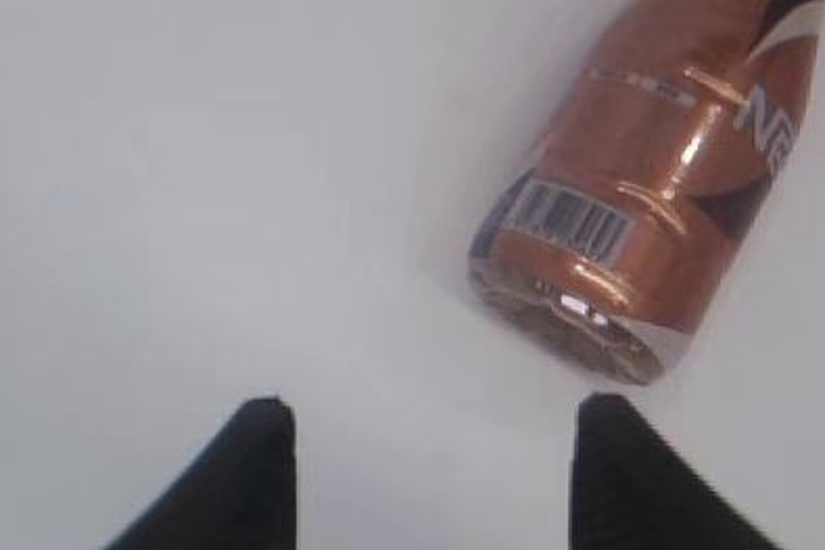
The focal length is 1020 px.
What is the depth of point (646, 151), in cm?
23.3
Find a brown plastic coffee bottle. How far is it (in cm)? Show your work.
Location: (608, 245)
Edges: (618, 19), (798, 125)
Size in pixels = √((798 − 618)² + (125 − 19)²) = 209 px
True size ≈ 5.0 cm
Distance = focal length × true size ÷ size in pixels = 1020 × 5.0 ÷ 209 = 24.4 cm
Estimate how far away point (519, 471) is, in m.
0.269
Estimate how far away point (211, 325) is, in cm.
27.5
